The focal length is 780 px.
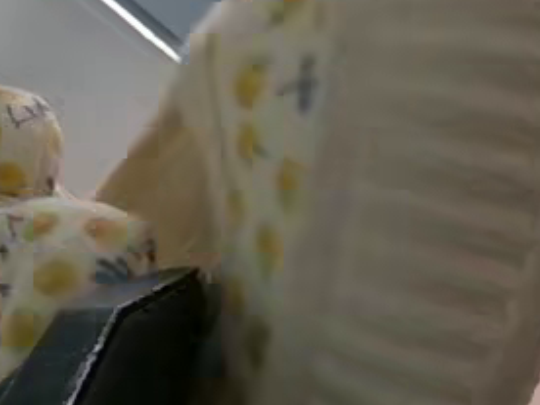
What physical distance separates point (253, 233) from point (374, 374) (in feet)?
0.084

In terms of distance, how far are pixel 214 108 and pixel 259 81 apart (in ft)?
0.048

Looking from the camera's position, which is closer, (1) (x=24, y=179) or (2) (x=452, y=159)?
(2) (x=452, y=159)

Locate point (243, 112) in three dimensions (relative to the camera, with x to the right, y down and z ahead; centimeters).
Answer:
(-0.3, -1.1, 10.4)

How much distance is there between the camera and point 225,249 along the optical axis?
10.1 cm

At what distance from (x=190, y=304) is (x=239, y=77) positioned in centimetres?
3.3

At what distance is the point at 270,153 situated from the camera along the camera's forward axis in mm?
94

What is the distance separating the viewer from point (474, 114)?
74mm

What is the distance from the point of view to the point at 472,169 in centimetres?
7.3

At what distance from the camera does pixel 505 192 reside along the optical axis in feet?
0.239

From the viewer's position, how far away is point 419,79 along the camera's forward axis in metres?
0.076

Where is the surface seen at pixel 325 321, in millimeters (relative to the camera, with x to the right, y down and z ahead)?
(6, 12, 81)

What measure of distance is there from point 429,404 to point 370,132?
0.028 metres

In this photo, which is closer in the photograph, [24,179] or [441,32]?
[441,32]

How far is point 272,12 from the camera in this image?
0.100 metres

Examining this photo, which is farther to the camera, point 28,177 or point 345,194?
point 28,177

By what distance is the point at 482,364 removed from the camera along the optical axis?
2.89 inches

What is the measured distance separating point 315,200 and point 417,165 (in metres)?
0.012

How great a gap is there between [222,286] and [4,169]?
7.1 centimetres

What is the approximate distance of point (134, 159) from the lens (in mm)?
139

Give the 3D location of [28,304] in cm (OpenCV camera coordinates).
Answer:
(-3.4, 1.5, 11.8)
